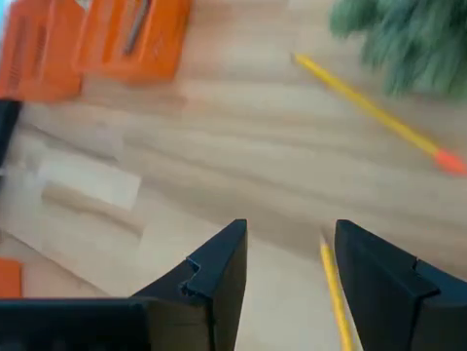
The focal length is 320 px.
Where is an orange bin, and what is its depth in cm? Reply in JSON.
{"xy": [132, 34], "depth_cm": 39.8}
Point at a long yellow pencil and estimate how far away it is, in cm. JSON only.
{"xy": [449, 162], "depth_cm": 21.9}
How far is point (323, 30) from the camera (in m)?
0.290
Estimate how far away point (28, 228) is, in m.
0.434
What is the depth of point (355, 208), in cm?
24.7
